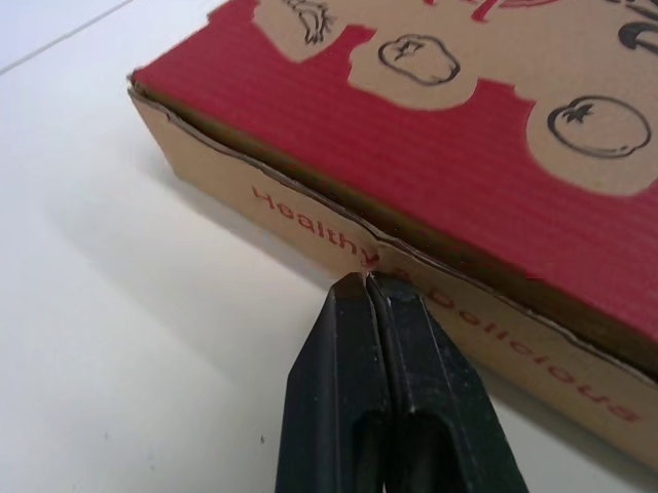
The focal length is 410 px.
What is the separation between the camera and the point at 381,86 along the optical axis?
10.4cm

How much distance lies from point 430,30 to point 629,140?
0.200 ft

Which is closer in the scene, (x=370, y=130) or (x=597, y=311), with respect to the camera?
(x=597, y=311)

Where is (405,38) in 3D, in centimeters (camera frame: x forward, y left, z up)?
(11.6, -2.1, 6.0)

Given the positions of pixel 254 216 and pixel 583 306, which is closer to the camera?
pixel 583 306

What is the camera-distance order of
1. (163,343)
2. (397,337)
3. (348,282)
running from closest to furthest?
1. (397,337)
2. (348,282)
3. (163,343)

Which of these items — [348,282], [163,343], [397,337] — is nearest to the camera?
[397,337]

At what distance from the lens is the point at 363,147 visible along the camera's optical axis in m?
0.093

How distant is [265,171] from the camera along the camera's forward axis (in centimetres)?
10.2

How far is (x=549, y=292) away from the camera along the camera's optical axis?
7.4 centimetres

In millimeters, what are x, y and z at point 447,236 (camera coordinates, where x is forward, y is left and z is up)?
(80, -23, 2)

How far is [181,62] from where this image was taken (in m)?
0.113

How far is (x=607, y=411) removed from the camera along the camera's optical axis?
8.7 cm

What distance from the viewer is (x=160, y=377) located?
0.124m

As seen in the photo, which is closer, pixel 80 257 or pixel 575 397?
pixel 575 397

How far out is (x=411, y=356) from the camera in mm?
65

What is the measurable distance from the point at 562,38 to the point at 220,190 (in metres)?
0.111

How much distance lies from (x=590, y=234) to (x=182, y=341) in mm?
114

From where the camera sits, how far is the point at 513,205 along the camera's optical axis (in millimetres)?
83

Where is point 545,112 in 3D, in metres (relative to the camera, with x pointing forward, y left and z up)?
(0.098, -0.052, 0.033)

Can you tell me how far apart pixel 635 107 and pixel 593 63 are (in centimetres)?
1.9

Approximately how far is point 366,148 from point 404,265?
28 mm

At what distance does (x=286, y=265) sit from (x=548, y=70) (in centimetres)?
9.5
